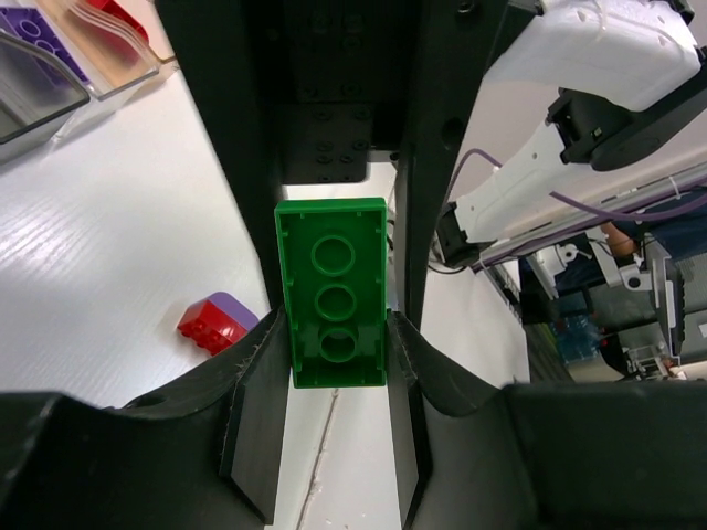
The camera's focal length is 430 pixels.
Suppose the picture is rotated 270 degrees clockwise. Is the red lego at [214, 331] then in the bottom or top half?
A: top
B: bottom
B
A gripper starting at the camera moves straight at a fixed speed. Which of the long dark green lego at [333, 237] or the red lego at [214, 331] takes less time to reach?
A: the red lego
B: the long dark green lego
B
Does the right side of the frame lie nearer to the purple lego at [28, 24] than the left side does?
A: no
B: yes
A
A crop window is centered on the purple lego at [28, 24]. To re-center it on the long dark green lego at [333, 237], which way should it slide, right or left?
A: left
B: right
B
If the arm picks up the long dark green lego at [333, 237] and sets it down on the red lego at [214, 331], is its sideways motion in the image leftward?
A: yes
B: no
A
